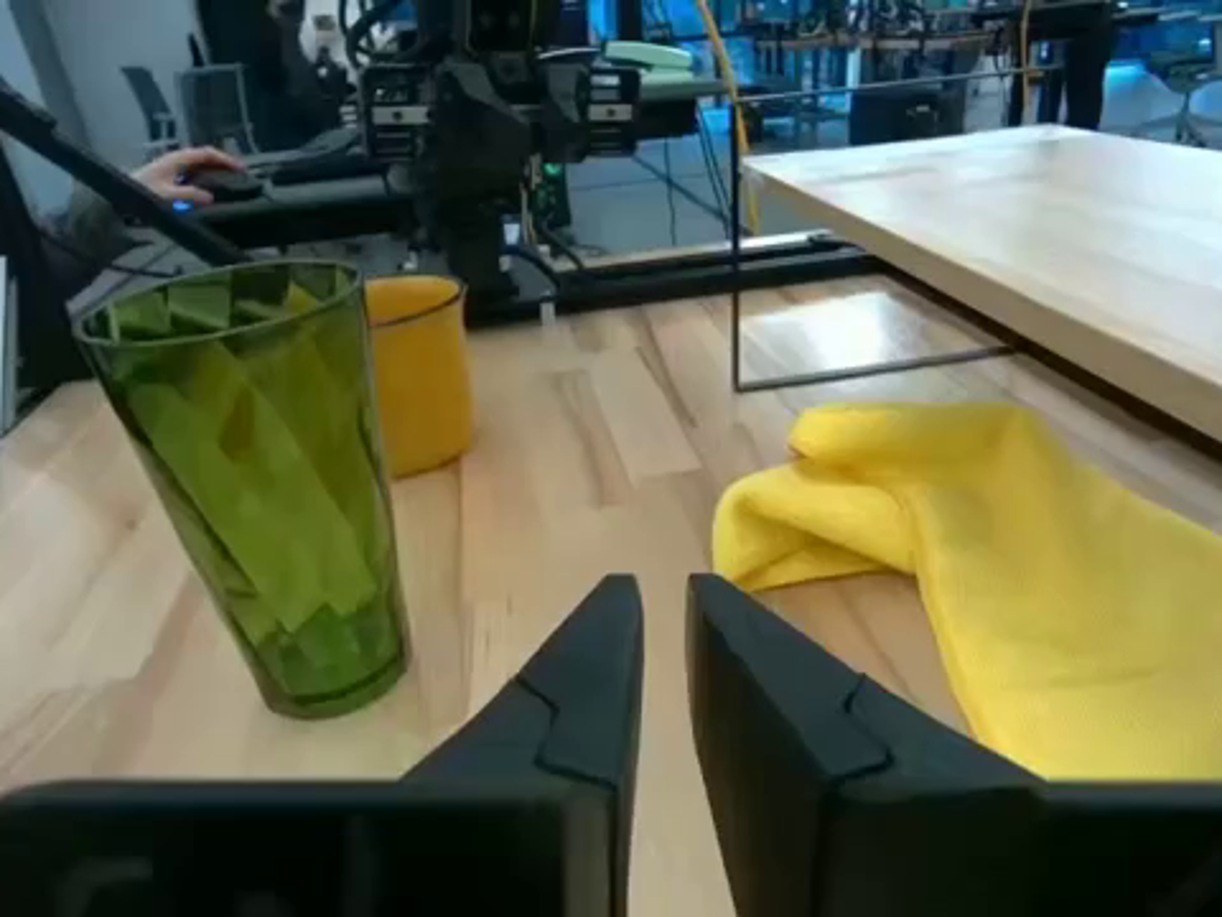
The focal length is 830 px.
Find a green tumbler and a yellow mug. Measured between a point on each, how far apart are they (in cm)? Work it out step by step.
Green tumbler: at (230, 347), depth ≈ 23.7 cm
Yellow mug: at (423, 368), depth ≈ 45.8 cm
Difference across the image ≈ 2.2 cm
Depth difference = 45.8 − 23.7 = 22.1 cm
Total distance = √(difference across the image² + depth difference²) = √(2.2² + 22.1²) = 22.2 cm
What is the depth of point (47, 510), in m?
0.49
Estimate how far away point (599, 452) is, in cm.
49.3
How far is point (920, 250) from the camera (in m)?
0.29
